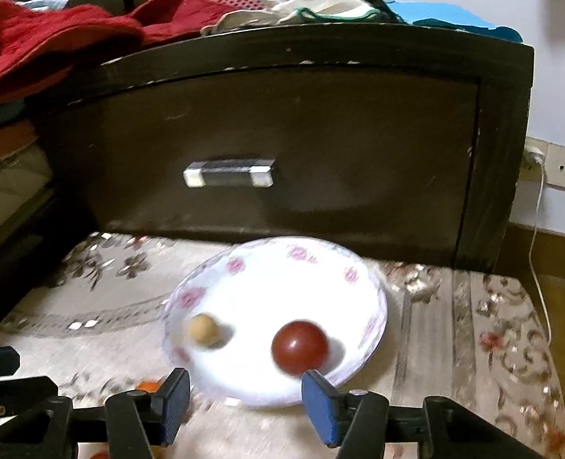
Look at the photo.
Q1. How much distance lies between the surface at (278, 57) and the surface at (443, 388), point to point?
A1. 11.2 in.

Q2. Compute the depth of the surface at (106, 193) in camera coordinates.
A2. 16.3 in.

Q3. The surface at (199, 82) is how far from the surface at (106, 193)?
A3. 7.9 in.

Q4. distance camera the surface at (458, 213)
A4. 12.0 in.

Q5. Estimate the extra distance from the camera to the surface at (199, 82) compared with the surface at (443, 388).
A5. 3.2 in.

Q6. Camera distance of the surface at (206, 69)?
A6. 11.6 in.

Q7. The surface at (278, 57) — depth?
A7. 10.8 in.

